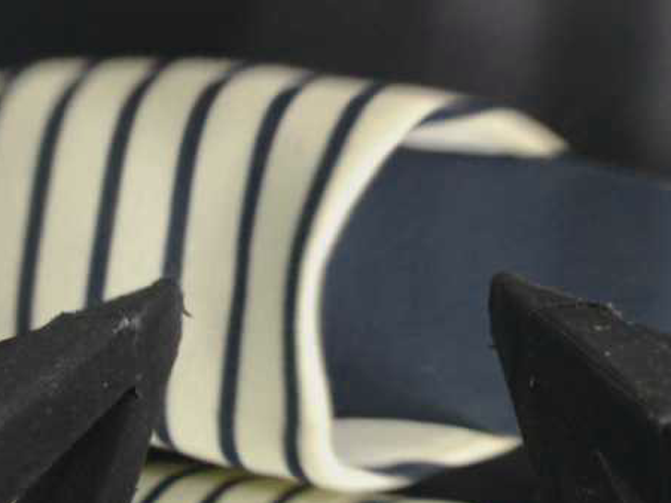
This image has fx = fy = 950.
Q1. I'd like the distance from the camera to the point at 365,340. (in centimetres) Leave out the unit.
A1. 25.3

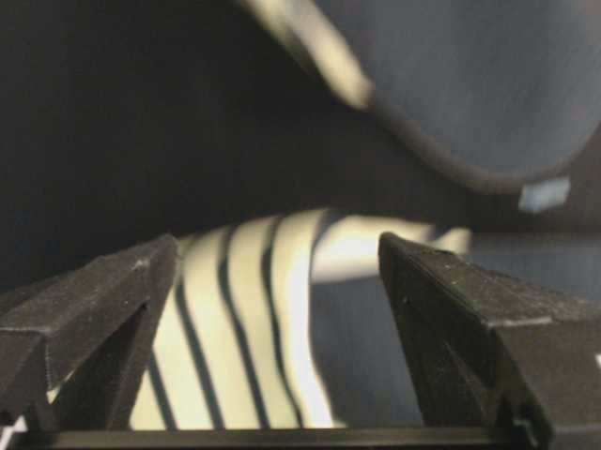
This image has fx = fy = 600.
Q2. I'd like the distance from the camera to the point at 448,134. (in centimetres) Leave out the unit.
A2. 21.6

